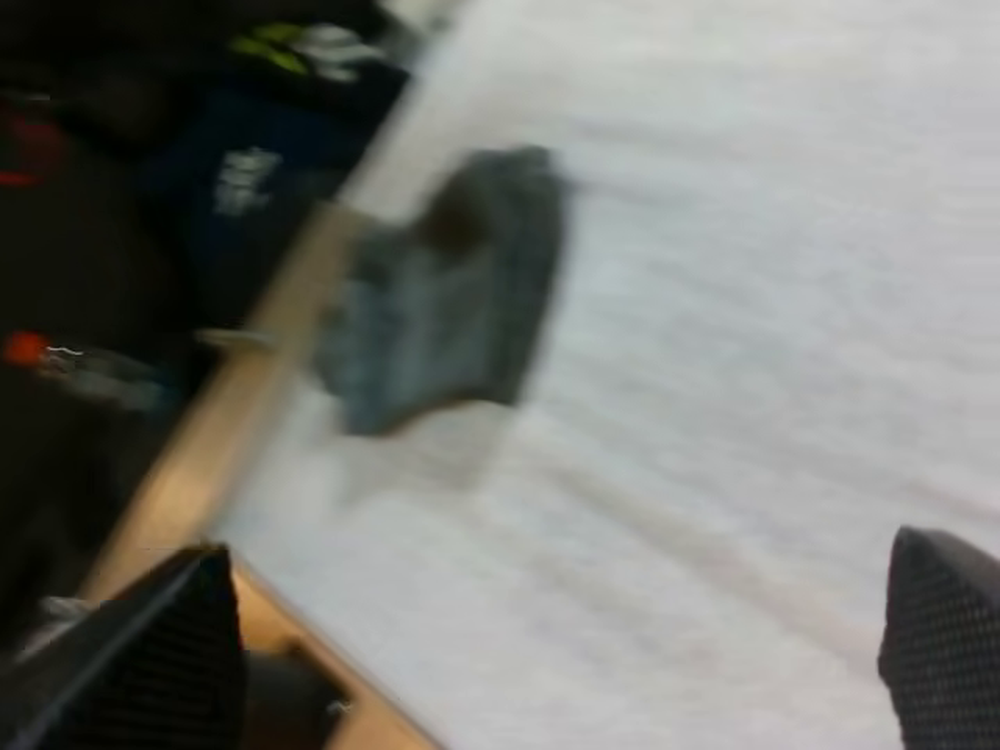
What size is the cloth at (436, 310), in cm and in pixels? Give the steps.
Physical span ≈ 17.0 cm
Edge pixels: (406, 417), (481, 154)
Apparent span = √((481 - 406)² + (417 - 154)²) = 273 px
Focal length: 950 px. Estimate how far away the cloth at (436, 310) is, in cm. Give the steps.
Distance from the camera = focal length × physical span / apparent span = 950 × 17.0 / 273 = 59.2 cm
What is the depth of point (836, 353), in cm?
40.3
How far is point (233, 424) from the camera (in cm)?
69.4
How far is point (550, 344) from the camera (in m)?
0.518
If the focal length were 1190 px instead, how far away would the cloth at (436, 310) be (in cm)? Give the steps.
Distance from the camera = focal length × physical span / apparent span = 1190 × 17.0 / 273 = 74.1 cm
